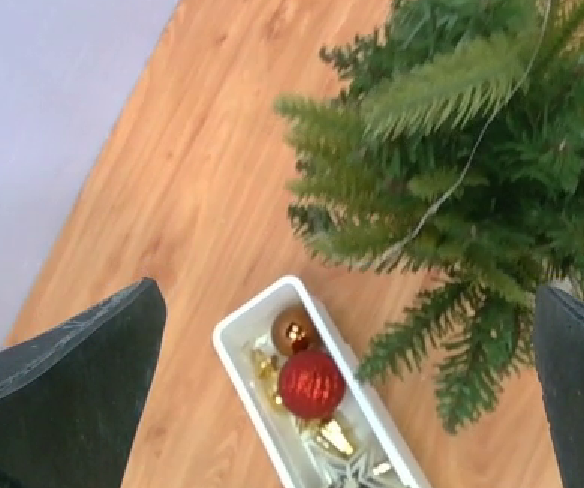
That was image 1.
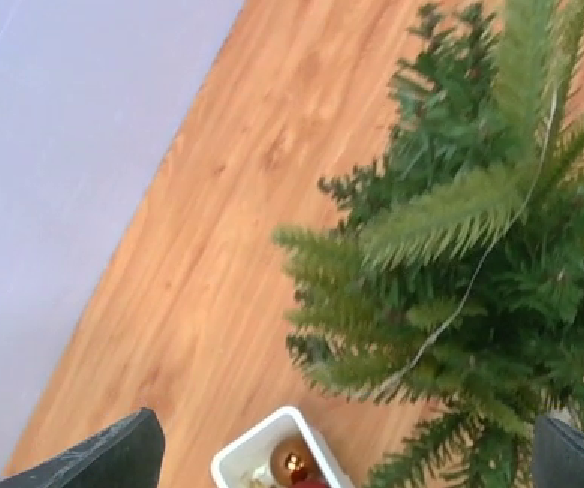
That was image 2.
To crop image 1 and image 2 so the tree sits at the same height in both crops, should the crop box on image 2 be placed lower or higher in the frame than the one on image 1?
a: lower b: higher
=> a
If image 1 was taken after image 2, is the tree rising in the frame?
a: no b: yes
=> b
